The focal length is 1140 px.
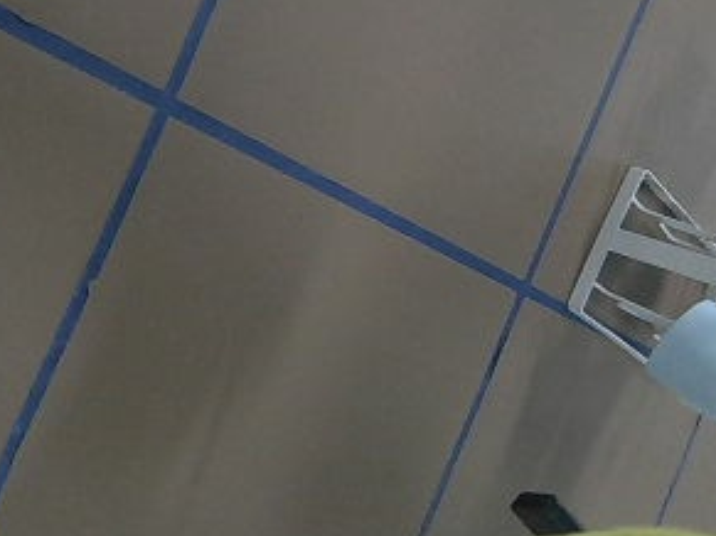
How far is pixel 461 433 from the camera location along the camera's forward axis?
2.914 feet

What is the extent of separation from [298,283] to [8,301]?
202 millimetres

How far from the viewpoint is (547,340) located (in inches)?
37.10

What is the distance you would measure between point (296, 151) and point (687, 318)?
37.7 cm

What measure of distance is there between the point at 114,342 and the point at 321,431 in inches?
7.75

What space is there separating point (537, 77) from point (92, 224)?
380 millimetres

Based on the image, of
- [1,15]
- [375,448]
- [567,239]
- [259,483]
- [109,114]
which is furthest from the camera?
[567,239]

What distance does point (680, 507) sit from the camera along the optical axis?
1230mm

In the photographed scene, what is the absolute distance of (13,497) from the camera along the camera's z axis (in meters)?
0.60

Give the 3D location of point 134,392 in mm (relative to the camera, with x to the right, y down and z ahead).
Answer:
(-124, 69, 634)

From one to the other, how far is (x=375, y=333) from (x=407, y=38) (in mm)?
199

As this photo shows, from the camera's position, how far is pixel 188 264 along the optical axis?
2.085 ft

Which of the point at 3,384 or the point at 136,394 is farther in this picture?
the point at 136,394

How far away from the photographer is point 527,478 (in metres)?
0.98

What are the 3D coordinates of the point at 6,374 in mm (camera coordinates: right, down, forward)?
(-177, 54, 569)

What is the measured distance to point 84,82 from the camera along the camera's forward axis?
552 millimetres

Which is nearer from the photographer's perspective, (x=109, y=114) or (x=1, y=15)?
(x=1, y=15)

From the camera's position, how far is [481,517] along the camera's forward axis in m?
0.94

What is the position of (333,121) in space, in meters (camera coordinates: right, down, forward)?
(-0.015, -0.088, 0.687)

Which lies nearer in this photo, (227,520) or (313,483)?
(227,520)

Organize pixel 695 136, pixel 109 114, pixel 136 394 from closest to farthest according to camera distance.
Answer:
1. pixel 109 114
2. pixel 136 394
3. pixel 695 136

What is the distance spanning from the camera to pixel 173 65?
1.929ft

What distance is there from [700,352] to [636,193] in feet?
0.50
